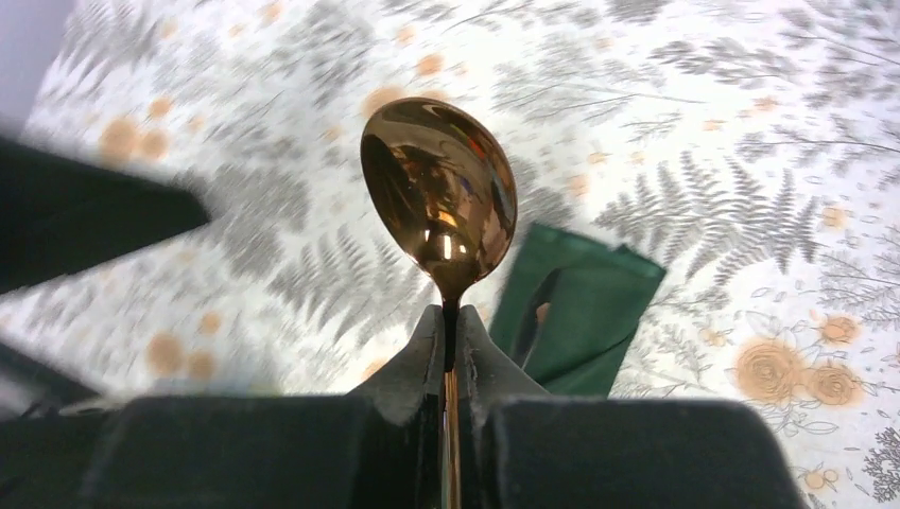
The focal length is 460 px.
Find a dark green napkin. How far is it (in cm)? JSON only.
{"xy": [594, 281], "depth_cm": 34.1}
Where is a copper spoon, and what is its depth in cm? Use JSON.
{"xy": [435, 164], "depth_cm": 11.7}
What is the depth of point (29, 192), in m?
0.13
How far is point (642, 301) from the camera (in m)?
0.33
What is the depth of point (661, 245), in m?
0.35
